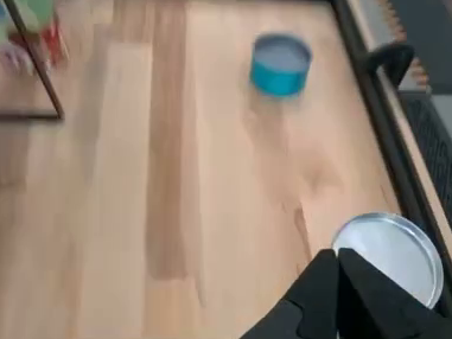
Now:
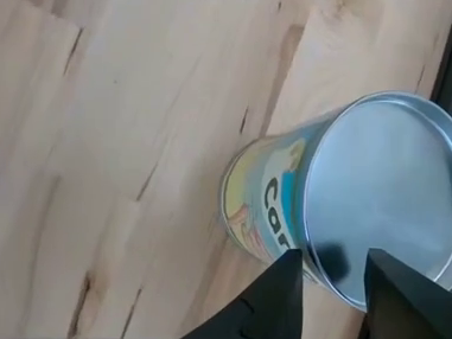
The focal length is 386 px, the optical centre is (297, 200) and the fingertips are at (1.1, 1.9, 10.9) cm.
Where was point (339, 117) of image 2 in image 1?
[338, 236]
